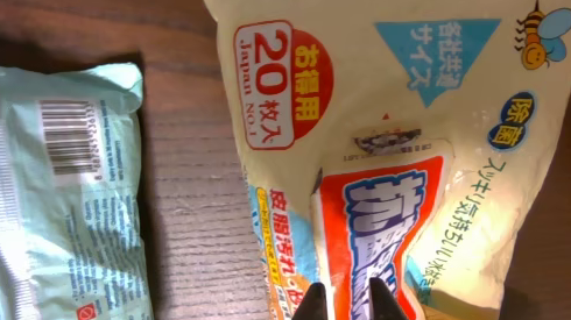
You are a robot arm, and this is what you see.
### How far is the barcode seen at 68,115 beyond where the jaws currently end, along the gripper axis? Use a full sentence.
For the fingertips to be even with the barcode seen at 68,115, the arm must advance 1.7 in.

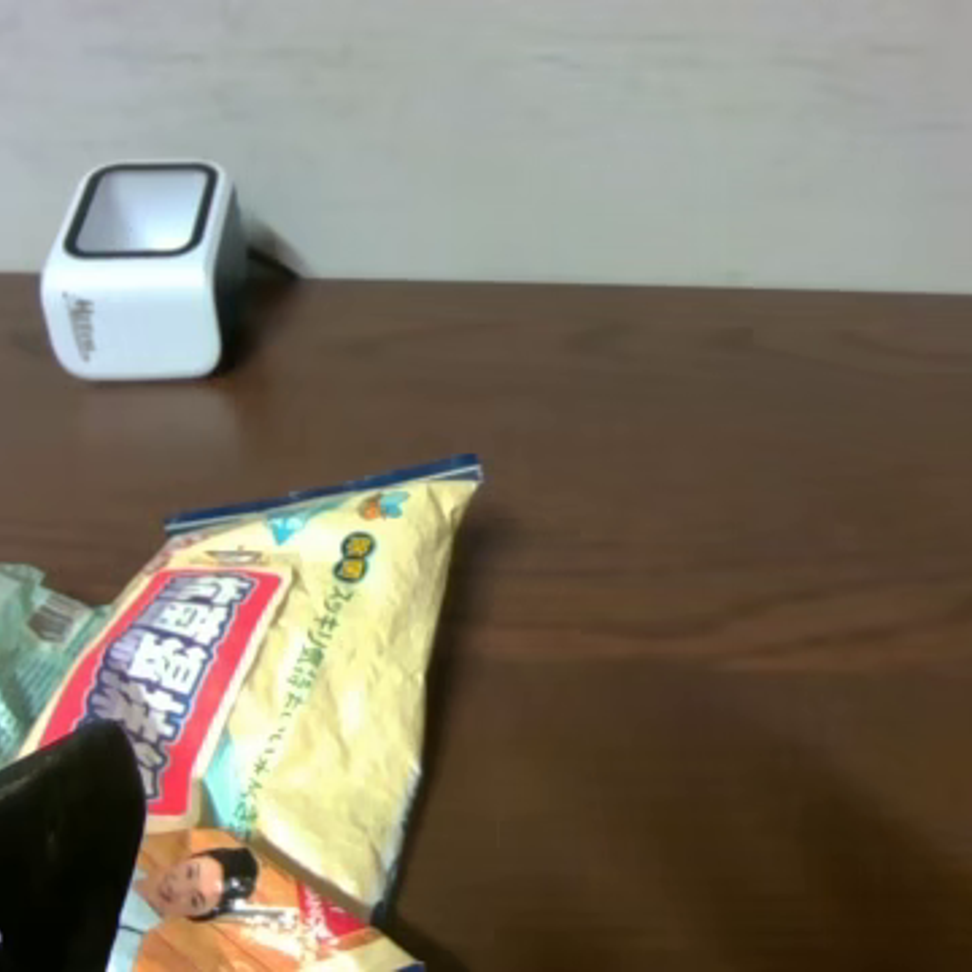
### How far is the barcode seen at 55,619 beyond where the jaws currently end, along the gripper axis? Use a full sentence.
For the fingertips to be even with the barcode seen at 55,619, the arm must advance 6.8 in.

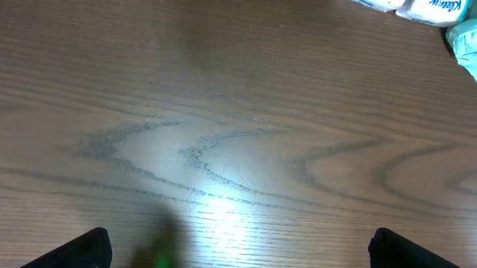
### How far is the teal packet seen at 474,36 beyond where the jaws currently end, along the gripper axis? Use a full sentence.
For the fingertips to be even with the teal packet seen at 474,36, the arm must advance 7.8 in.

